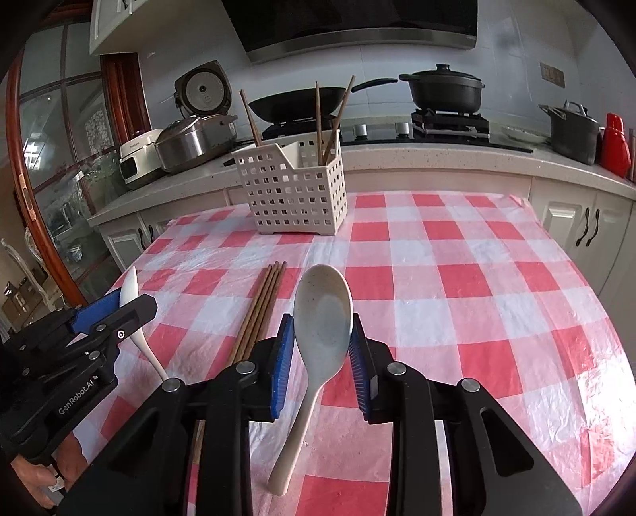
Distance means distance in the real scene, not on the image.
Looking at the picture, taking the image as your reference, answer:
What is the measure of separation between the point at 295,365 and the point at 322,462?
8.9 centimetres

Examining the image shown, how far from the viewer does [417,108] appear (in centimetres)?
81.4

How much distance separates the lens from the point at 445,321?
207 mm

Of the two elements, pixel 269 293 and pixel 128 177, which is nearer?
pixel 269 293

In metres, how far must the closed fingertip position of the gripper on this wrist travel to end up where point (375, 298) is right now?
0.13

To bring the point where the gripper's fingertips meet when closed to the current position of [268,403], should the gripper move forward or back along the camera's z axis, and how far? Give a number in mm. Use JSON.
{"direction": "back", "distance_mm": 64}

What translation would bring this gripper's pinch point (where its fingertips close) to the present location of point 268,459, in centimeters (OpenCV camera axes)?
(-3.8, 10.5, 0.2)

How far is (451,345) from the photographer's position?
0.606 feet

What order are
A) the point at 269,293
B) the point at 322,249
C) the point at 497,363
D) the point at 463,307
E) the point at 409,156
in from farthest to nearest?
the point at 409,156
the point at 322,249
the point at 269,293
the point at 463,307
the point at 497,363

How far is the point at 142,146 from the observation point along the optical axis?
0.74 m

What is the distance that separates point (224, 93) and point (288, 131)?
0.49m

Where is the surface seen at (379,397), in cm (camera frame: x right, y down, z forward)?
(1.9, 4.3, 6.8)

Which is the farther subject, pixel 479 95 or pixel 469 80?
pixel 479 95

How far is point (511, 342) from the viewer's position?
0.545 ft

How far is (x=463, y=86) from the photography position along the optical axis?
44.1cm

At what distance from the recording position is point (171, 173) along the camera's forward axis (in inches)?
30.14

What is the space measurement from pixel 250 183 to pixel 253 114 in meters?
0.83

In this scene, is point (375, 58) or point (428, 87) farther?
point (375, 58)

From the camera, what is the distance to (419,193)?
45.6 centimetres

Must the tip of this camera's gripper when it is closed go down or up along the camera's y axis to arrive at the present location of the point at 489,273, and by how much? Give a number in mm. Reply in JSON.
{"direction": "up", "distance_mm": 23}

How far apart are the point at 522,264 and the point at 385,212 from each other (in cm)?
24.1

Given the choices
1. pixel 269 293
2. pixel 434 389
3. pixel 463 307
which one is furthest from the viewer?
pixel 269 293

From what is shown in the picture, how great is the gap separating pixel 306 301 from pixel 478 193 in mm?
492

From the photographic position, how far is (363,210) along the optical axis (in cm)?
42.3

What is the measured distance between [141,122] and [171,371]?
4.721 ft

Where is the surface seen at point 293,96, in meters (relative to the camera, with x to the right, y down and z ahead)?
(-0.069, -0.438, 0.537)

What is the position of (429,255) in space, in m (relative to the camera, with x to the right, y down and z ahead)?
(0.141, -0.009, 0.292)
